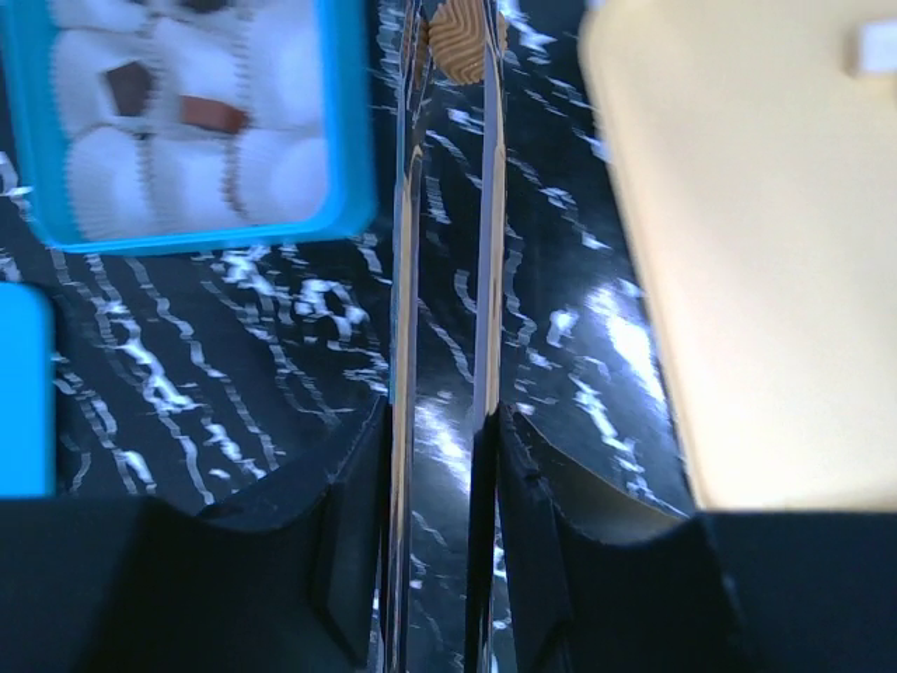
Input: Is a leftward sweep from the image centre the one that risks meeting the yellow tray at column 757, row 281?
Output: no
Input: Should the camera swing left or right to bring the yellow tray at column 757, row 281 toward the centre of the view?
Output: right
